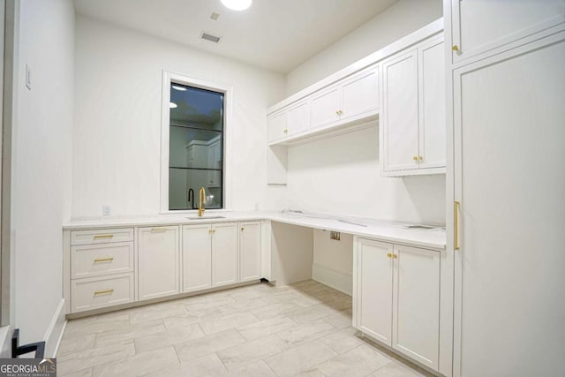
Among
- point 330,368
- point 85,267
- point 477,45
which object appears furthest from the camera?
point 85,267

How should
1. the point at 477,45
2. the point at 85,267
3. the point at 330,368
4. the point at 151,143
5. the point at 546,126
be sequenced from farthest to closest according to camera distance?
the point at 151,143, the point at 85,267, the point at 330,368, the point at 477,45, the point at 546,126

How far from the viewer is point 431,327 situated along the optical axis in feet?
5.87

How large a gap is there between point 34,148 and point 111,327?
171 cm

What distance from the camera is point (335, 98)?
303cm

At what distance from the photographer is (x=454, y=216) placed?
5.53 feet

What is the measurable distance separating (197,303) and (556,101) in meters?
3.23

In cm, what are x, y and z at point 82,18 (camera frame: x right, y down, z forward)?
(-220, -187, 310)

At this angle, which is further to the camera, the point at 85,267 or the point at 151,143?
the point at 151,143

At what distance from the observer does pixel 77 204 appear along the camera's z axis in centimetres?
303

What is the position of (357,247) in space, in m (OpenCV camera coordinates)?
(0.61, 0.48, 2.29)

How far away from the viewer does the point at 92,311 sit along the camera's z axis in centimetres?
269

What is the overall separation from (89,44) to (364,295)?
12.5ft

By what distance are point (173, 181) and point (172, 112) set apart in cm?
91

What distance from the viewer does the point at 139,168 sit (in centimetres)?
338

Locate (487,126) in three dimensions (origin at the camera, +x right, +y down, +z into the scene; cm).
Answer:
(114, -34, 157)

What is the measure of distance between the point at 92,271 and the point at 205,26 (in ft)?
9.44

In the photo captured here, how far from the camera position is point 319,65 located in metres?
3.91

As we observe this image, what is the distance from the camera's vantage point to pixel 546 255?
1.36 meters

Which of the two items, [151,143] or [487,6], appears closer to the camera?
[487,6]

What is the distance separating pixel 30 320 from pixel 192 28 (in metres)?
3.16

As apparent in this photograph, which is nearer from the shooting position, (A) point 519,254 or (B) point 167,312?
(A) point 519,254

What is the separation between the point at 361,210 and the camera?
3193 mm
